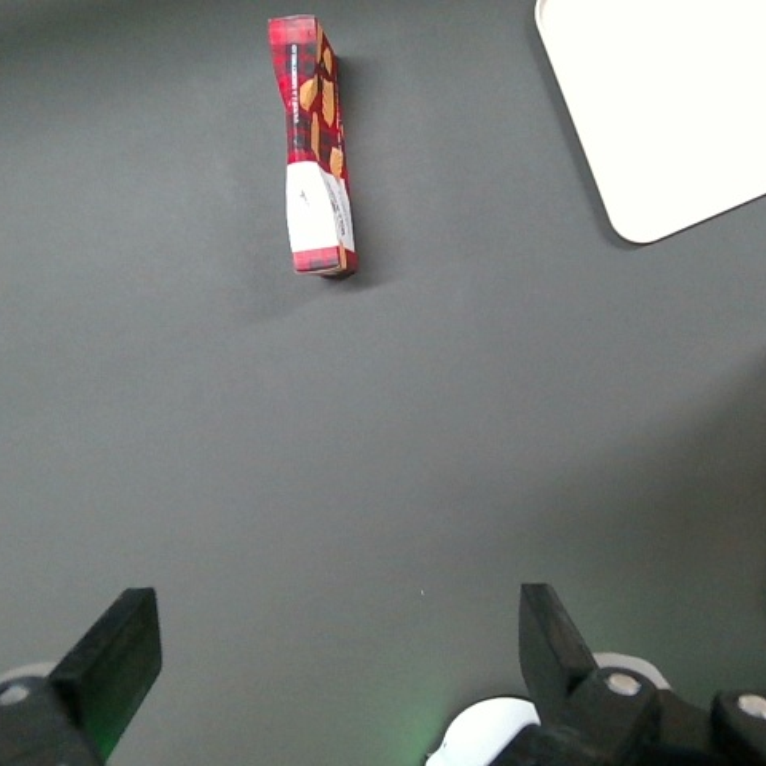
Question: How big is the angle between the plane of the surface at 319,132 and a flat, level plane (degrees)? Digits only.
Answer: 77

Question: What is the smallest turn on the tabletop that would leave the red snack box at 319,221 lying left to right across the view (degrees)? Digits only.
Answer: 84

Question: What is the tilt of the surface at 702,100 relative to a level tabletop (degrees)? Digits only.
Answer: 0

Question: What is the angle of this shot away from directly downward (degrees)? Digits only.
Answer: 8

